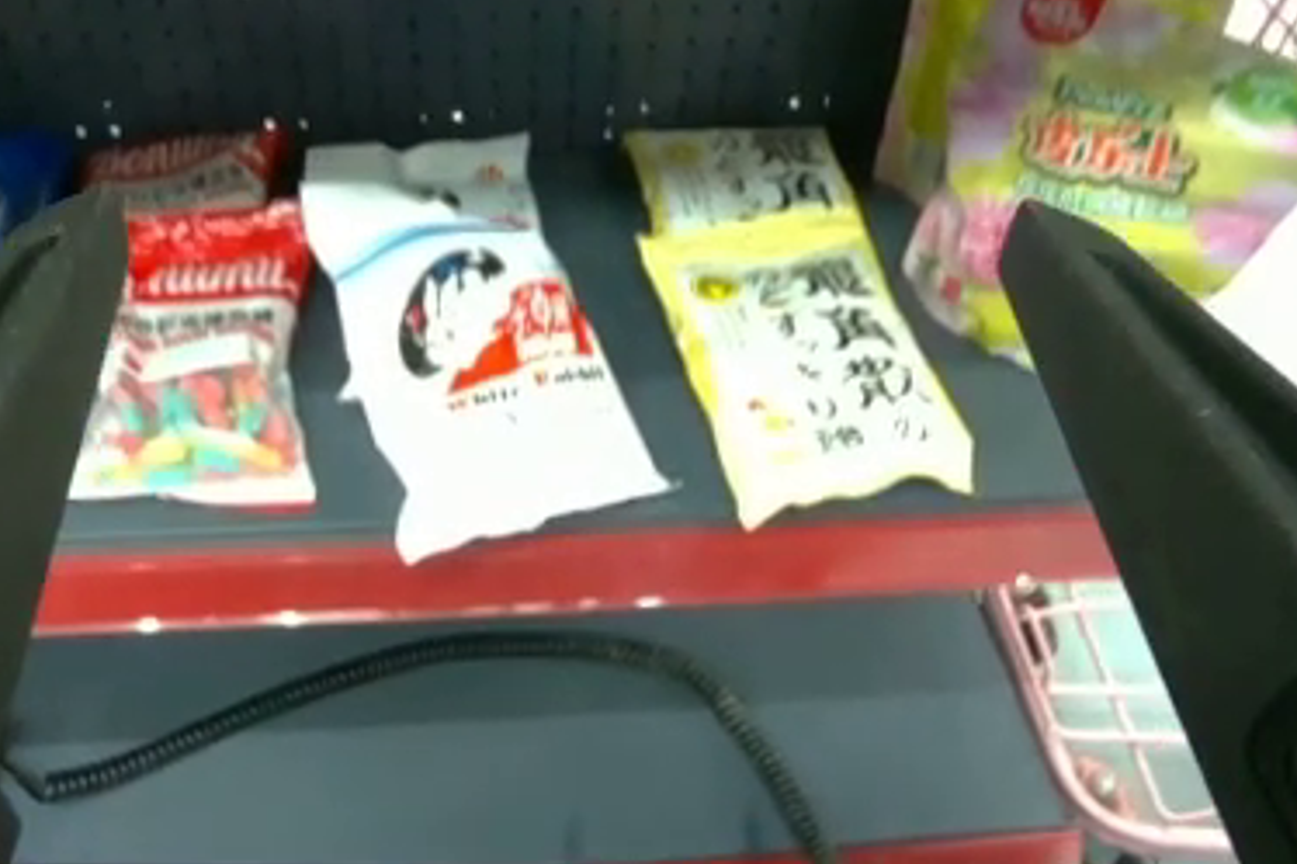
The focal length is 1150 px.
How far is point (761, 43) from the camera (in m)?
0.661
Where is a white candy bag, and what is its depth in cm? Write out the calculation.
Pixel: (508, 438)
Edge pixels: (350, 367), (570, 291)
Apparent size = √((570 − 350)² + (367 − 291)²) = 233 px
Physical size ≈ 11.2 cm
Distance from the camera = focal length × physical size / apparent size = 1150 × 11.2 / 233 = 55.3 cm
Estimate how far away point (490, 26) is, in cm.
64.4
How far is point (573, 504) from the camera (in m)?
0.511
